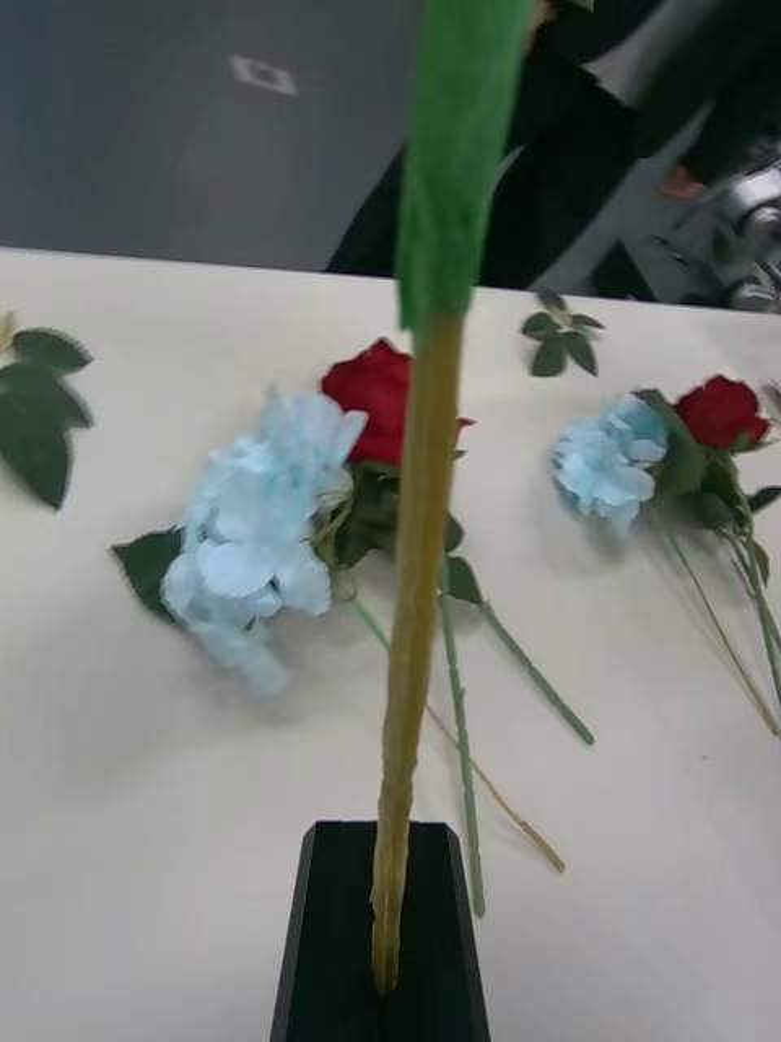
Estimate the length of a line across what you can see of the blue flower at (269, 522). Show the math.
Actual size ≈ 15.1 cm
Edges: (223, 664), (311, 395)
Size in pixels = sqrt((311 - 223)^2 + (664 - 395)^2) = 283 px
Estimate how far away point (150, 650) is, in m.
0.336
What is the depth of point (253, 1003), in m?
0.277
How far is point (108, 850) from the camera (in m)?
0.283
